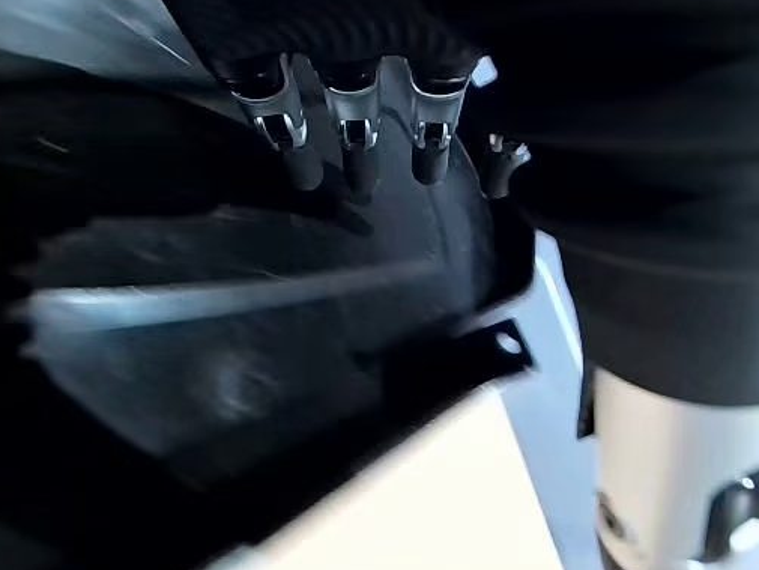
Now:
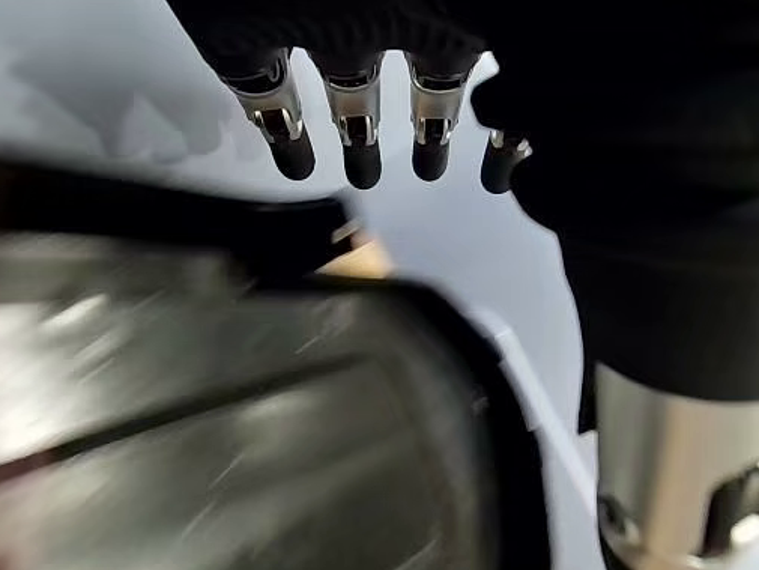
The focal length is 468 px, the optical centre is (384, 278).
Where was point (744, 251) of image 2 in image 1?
on the gripper
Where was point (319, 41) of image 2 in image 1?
on the gripper
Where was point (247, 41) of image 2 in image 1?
on the gripper
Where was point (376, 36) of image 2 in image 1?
on the gripper
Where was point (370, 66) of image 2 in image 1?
on the gripper
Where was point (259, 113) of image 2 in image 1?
on the gripper
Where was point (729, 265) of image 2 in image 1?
on the gripper
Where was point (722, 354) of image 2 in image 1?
on the gripper
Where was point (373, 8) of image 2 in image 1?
on the gripper
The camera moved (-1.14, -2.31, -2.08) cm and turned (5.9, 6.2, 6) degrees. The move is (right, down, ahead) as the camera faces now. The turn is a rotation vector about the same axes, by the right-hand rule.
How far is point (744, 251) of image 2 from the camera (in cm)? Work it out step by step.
Match in image 1: it moves with the camera, so can't triangulate
Depth by eye ≈ 5.0 cm
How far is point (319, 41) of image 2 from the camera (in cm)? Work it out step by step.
Match in image 1: it moves with the camera, so can't triangulate
Depth by eye ≈ 7.8 cm
